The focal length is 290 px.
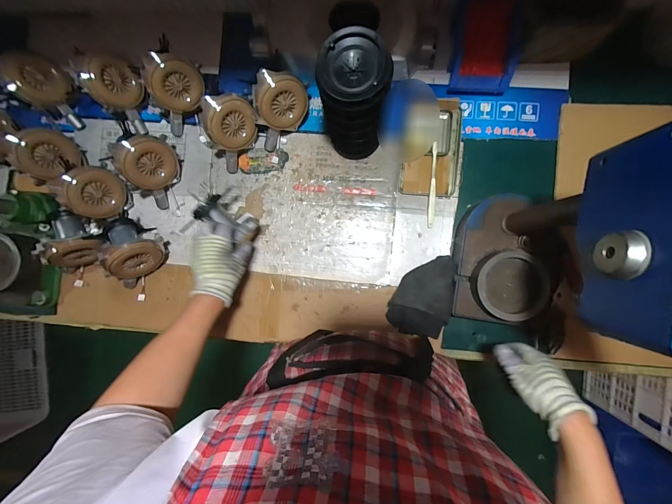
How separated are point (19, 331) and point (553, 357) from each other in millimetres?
2193

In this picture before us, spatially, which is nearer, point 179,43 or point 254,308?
point 254,308

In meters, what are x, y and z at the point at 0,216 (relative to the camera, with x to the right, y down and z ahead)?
(-0.758, -0.080, 0.645)

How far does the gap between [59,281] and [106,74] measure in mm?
467

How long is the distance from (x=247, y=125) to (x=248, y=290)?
348mm

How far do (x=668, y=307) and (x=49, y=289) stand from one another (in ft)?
3.32

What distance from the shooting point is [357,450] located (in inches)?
7.26

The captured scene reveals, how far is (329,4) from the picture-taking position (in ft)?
1.92

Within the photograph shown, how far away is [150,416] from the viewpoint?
0.963ft

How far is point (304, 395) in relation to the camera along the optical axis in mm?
224

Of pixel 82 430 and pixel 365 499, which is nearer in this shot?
pixel 365 499

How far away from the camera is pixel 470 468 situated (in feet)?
0.63

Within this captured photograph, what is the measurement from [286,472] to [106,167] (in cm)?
67.0

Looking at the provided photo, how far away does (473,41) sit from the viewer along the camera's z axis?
1.858 ft

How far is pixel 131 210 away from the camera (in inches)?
25.85

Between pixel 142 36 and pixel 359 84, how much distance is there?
0.69 meters

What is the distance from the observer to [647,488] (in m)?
1.17

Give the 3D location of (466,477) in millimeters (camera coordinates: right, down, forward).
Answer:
(86, 147, 187)

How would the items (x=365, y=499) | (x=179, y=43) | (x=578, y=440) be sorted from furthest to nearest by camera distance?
(x=179, y=43) → (x=578, y=440) → (x=365, y=499)

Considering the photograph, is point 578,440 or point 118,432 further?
point 578,440

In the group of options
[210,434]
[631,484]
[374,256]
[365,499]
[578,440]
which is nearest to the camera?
[365,499]

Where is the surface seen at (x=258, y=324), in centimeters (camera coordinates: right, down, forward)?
(-17.1, 16.0, 63.1)

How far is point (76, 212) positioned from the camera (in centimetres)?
57.4
